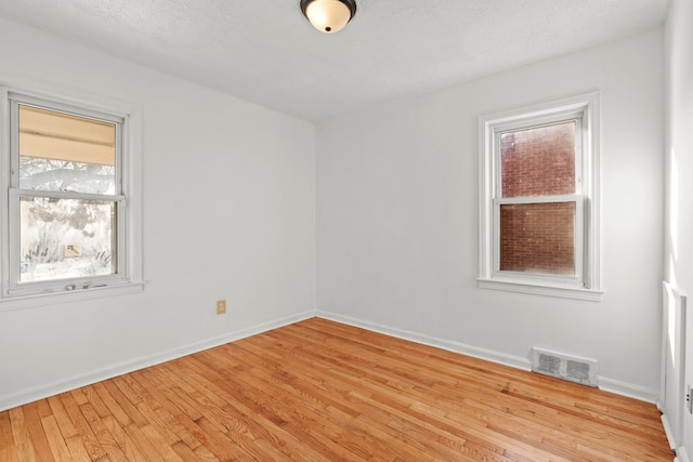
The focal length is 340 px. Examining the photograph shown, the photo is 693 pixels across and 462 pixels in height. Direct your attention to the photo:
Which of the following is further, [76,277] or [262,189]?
[262,189]

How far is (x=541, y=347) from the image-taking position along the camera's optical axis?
2752mm

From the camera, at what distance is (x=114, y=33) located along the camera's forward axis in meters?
2.37

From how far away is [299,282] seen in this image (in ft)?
14.1

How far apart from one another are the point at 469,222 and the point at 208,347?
2.80m

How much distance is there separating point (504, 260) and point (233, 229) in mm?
2706

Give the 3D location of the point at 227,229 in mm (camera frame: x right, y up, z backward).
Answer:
(-1245, 11, -3529)

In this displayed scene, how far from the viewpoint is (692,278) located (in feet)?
5.07

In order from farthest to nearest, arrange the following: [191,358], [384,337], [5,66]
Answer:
1. [384,337]
2. [191,358]
3. [5,66]

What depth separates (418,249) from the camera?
350cm

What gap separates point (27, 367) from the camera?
7.58 ft

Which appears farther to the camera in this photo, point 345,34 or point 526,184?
point 526,184

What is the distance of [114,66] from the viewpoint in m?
2.71

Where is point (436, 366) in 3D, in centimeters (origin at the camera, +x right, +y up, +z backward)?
(78, -116, -289)

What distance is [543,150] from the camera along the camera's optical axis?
2.85m

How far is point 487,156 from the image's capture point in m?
3.05

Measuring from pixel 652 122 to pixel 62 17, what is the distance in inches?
158

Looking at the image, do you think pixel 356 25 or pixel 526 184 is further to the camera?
pixel 526 184

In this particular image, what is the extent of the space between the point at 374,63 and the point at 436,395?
8.67ft

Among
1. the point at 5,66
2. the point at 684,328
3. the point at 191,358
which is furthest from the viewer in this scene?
the point at 191,358

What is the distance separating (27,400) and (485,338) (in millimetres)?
3527

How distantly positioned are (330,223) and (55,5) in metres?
3.03

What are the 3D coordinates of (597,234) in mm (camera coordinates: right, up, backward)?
(1860, -24, -2494)
